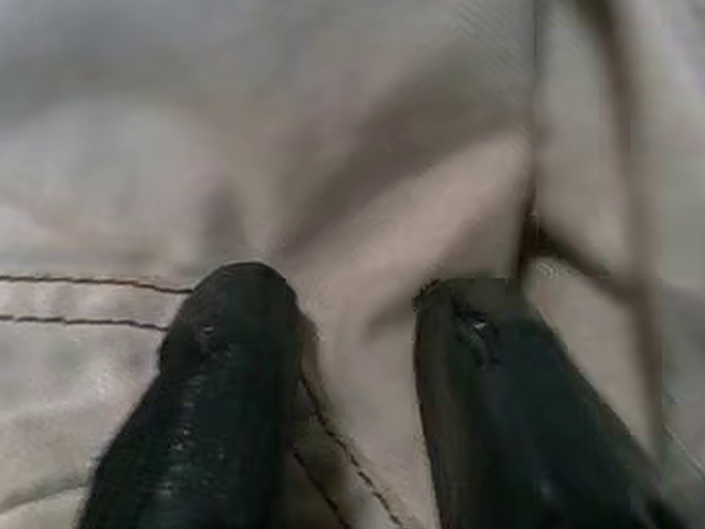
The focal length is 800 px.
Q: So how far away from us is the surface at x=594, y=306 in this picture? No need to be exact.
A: 4 inches.
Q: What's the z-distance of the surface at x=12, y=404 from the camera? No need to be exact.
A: 4 inches.
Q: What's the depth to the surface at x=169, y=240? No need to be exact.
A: 4 inches.
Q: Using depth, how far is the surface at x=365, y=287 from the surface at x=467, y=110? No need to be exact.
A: 1 inch.
